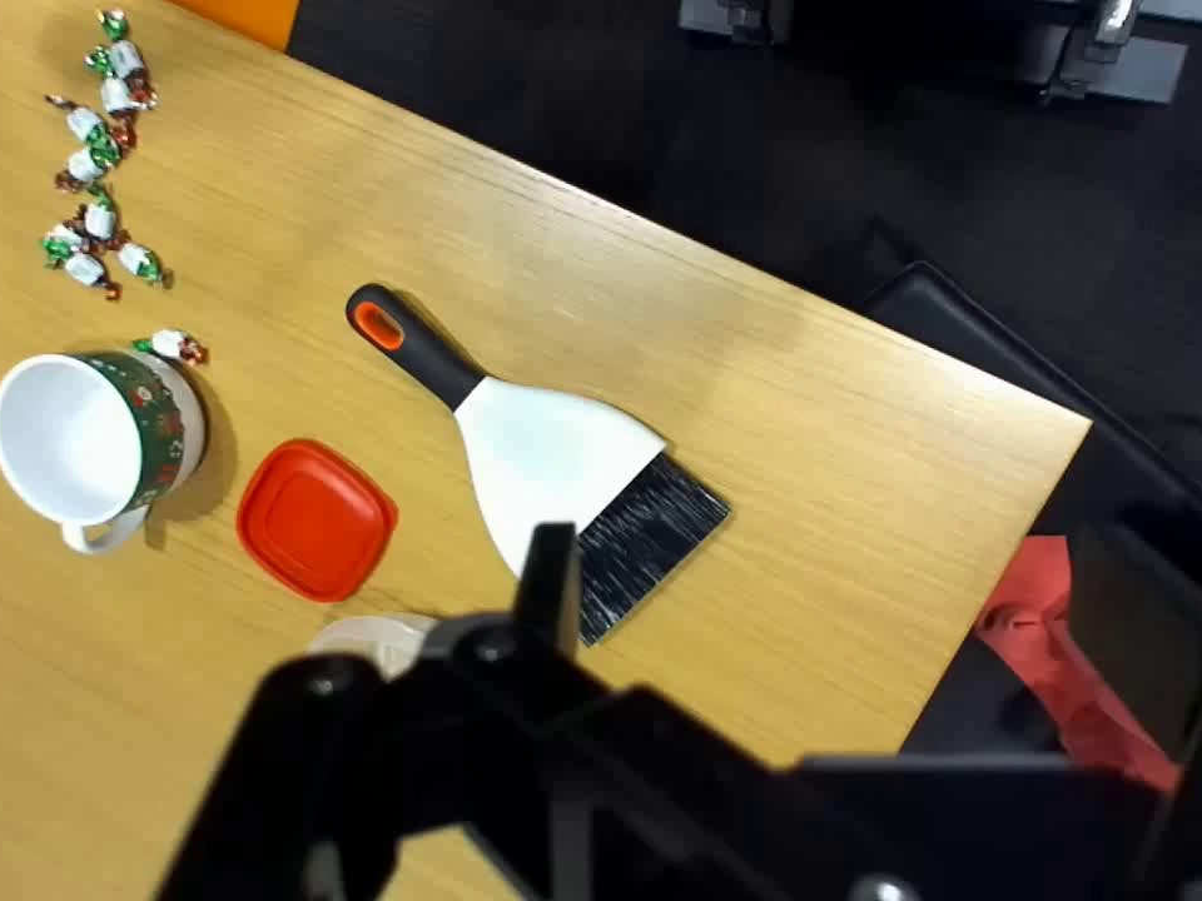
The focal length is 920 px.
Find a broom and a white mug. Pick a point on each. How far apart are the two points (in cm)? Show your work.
Broom: at (539, 452), depth ~ 64.9 cm
White mug: at (74, 438), depth ~ 69.1 cm
Gap in the image plane ~ 35.4 cm
Depth gap = 69.1 - 64.9 = 4.2 cm
Distance = sqrt(gap in the image plane**2 + depth gap**2) = sqrt(35.4**2 + 4.2**2) = 35.6 cm
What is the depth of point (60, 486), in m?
0.669
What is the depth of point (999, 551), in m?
0.610
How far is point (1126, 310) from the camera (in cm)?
130.3
